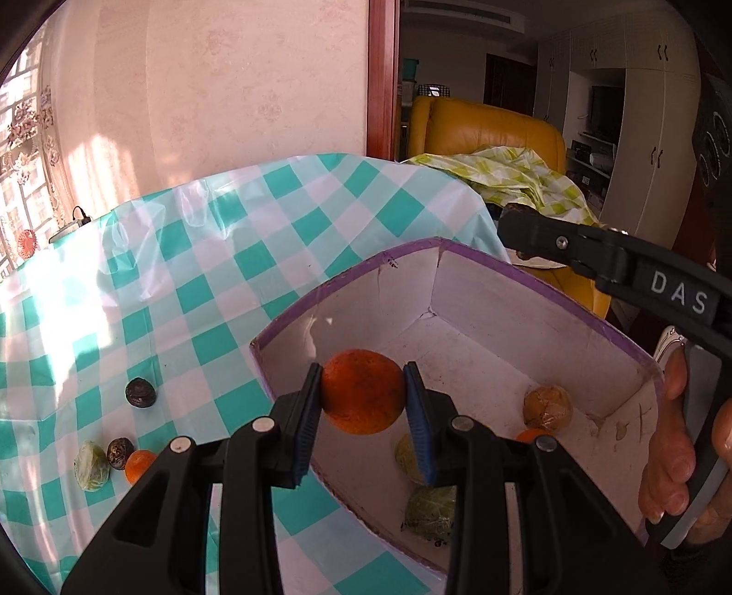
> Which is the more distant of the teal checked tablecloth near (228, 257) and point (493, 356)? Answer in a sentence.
The teal checked tablecloth near (228, 257), it's more distant.
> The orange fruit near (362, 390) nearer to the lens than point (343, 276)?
yes
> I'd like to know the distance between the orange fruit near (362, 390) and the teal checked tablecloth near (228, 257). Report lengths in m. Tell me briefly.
Around 0.407 meters.
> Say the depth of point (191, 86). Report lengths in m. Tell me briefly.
Somewhere near 0.562 meters.
